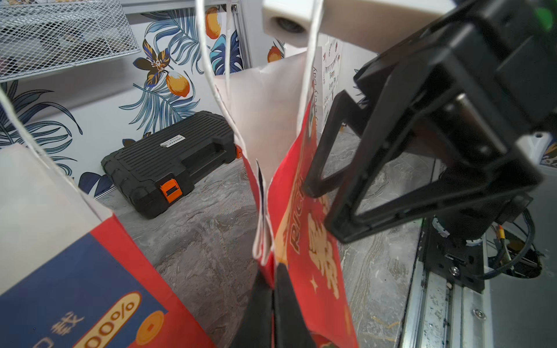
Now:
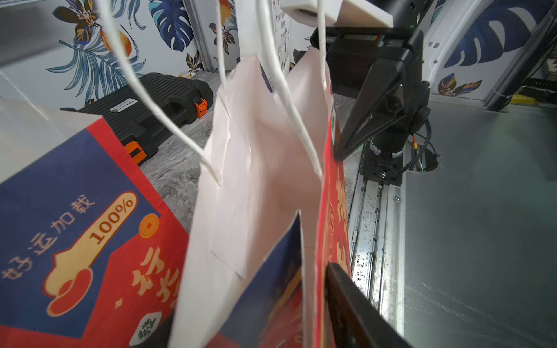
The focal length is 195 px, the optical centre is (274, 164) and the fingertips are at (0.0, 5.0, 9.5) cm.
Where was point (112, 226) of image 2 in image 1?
[102, 340]
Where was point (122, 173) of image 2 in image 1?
[126, 272]
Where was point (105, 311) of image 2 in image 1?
out of view
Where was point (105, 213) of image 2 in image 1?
[96, 325]
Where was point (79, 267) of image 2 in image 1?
out of view
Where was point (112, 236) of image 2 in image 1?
out of view
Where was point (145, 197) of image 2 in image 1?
[152, 293]
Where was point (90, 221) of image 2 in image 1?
[75, 341]
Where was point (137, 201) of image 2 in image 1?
[141, 301]
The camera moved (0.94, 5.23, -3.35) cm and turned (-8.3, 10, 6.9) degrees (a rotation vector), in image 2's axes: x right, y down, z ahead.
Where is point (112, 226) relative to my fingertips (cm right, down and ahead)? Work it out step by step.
Same point in image 1: (102, 340)
Lens distortion: small
Corrected for the turn = (102, 340) rotated by (8.3, -10, -6.9) degrees = (83, 339)
Parallax in y = 339 - 226 = 113 px
Pixels from centre = 339 - 164 = 175 px
Depth = (focal length · move down - pixels from centre · move ahead) / parallax = (195 · 5.23 - 175 · (-3.35)) / 113 = (1019.85 - (-586.25)) / 113 = 1606.1 / 113 = 14.2 cm
Right of the camera ≈ -11.8 cm
Down from the camera ≈ 4.2 cm
From the fingertips = (right, down, depth) - fingertips = (-11.8, 4.2, 14.2) - (0.0, 5.0, 9.5) = (-11.8, -0.8, 4.7) cm
If I closed now, would that point be between the fingertips? no
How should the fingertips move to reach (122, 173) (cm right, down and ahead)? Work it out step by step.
Same point in image 1: (126, 272)
Lens distortion: small
Corrected for the turn = (126, 272) rotated by (8.3, -10, -6.9) degrees = (94, 271)
Parallax in y = 271 - 173 = 98 px
Pixels from centre = 271 - 164 = 107 px
Depth = (focal length · move down - pixels from centre · move ahead) / parallax = (195 · 5.23 - 107 · (-3.35)) / 98 = (1019.85 - (-358.45)) / 98 = 1378.3 / 98 = 14.1 cm
Right of the camera = (x - centre x) · depth / focal length = (122 - 274) · 14.1 / 195 = -11.0 cm
Down from the camera = (y - centre y) · depth / focal length = (173 - 164) · 14.1 / 195 = 0.7 cm
From the fingertips = (right, down, depth) - fingertips = (-11.0, 0.7, 14.1) - (0.0, 5.0, 9.5) = (-11.0, -4.3, 4.6) cm
If I closed now, would that point be between the fingertips? no
